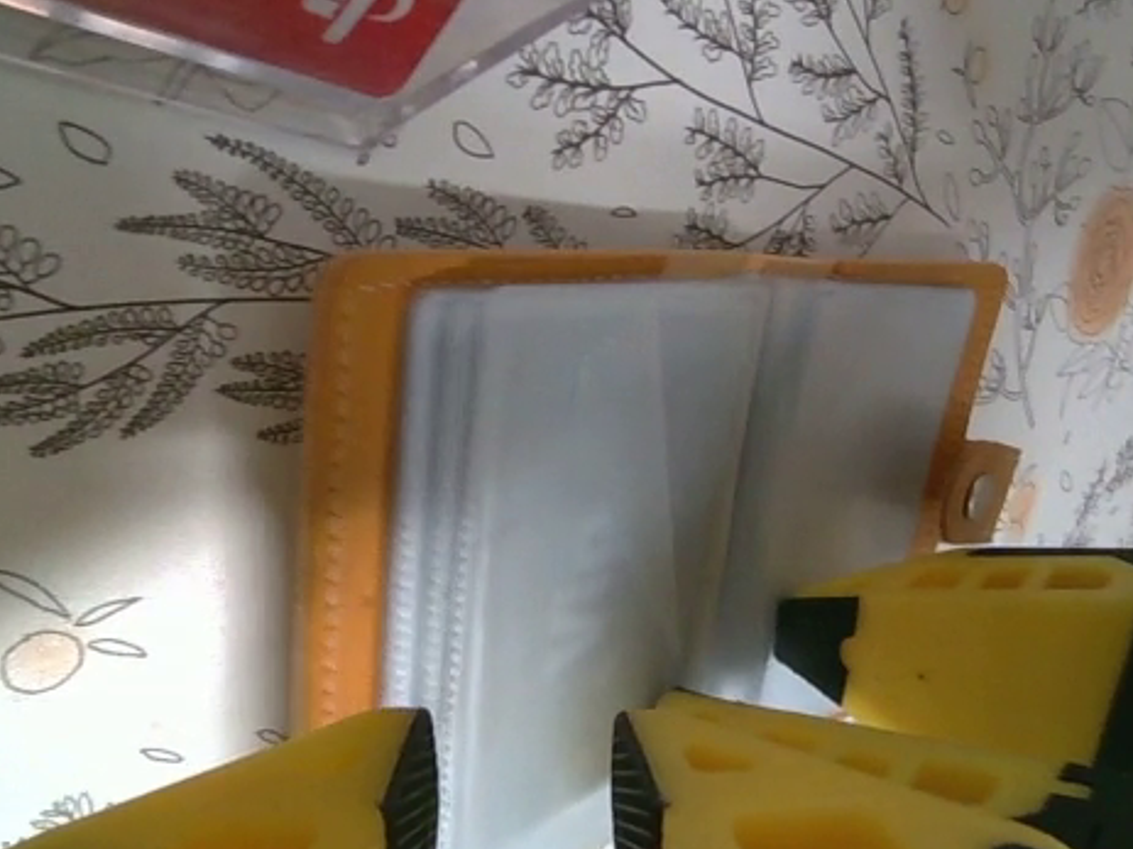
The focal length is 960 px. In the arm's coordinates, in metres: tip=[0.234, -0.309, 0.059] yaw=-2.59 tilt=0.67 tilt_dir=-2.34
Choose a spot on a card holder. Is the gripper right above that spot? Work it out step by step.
Card holder: at (647, 478)
Where the gripper would land: (361, 618)
Offset right in the picture: about 0.050 m
Offset up in the picture: about 0.007 m
Picture right, in the arm's axes = (cos(yaw), sin(yaw)) = (cos(-2.59), sin(-2.59)) = (-0.852, -0.524)
Picture up, in the arm's axes = (-sin(yaw), cos(yaw)) = (0.524, -0.852)
Move = offset right * picture right + offset up * picture up = 0.050 * (-0.852, -0.524) + 0.007 * (0.524, -0.852) = (-0.039, -0.032) m
Target = tip + move = (0.234, -0.309) + (-0.039, -0.032) = (0.195, -0.341) m
Distance to move = sqrt((-0.039)^2 + (-0.032)^2) = 0.050 m
Lined up (within 0.02 m)? 0.050 >= 0.02, so no
